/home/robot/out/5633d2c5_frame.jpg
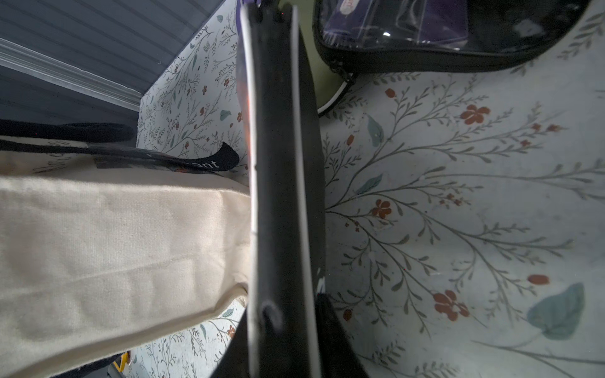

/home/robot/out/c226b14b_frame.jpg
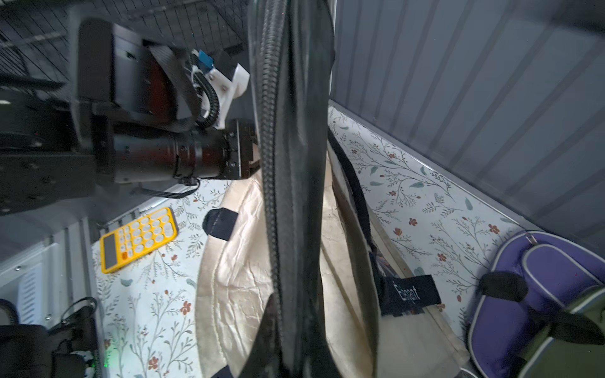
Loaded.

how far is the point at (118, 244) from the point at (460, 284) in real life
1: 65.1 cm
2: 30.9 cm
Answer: 1: 65.1 cm
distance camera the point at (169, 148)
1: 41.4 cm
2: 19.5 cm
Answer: 2: 19.5 cm
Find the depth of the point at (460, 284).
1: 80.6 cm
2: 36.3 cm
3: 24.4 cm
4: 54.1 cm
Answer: 2: 36.3 cm
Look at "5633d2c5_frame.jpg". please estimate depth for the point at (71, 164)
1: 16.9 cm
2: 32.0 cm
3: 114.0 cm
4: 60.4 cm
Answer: 1: 16.9 cm
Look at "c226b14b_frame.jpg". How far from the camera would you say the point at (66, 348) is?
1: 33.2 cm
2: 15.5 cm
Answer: 1: 33.2 cm
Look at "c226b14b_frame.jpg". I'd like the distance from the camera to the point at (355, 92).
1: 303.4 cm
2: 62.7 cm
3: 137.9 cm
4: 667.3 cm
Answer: 2: 62.7 cm
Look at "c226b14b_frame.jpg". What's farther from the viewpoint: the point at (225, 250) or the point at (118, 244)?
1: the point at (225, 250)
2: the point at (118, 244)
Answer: 2: the point at (118, 244)
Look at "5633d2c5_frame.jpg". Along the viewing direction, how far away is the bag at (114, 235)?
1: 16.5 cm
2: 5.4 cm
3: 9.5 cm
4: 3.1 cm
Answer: 1: 16.5 cm
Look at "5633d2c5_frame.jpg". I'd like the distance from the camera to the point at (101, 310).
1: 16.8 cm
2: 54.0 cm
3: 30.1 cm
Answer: 1: 16.8 cm
